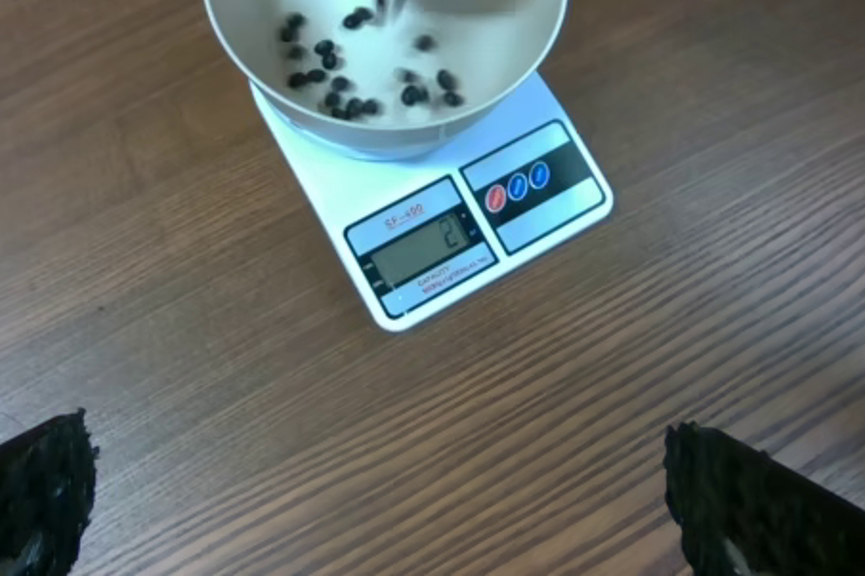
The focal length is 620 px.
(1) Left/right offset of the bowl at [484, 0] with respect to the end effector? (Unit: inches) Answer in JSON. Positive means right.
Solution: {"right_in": 1.9}
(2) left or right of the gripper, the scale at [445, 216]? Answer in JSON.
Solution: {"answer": "right"}
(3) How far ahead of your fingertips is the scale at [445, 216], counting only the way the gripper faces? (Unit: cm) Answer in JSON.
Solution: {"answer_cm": 23.4}
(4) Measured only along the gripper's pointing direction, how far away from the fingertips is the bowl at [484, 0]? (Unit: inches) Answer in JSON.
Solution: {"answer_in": 11.5}
